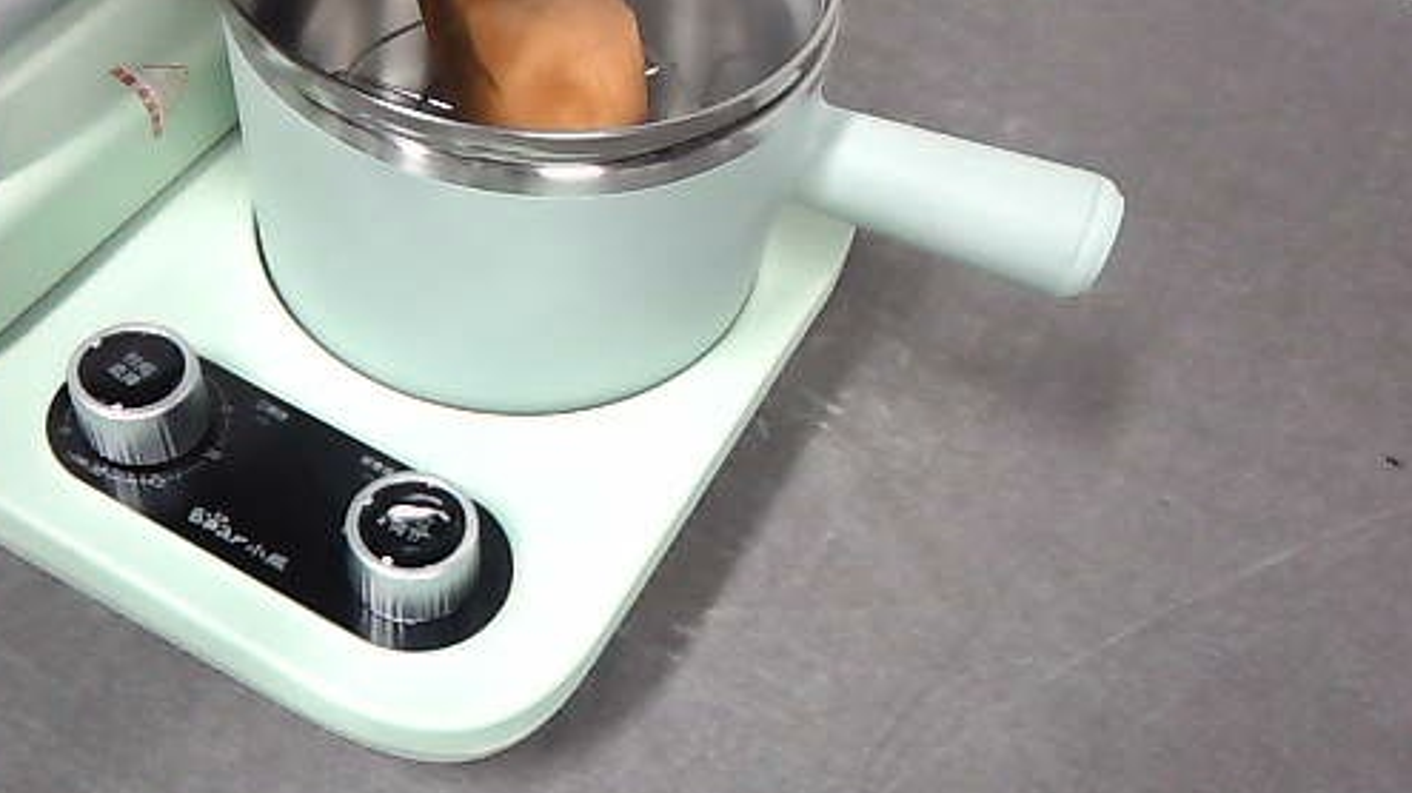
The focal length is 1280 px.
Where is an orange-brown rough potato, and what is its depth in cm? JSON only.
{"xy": [529, 24], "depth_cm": 32.2}
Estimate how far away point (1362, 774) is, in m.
0.380
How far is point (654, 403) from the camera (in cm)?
36.3
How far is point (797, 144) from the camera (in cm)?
32.0
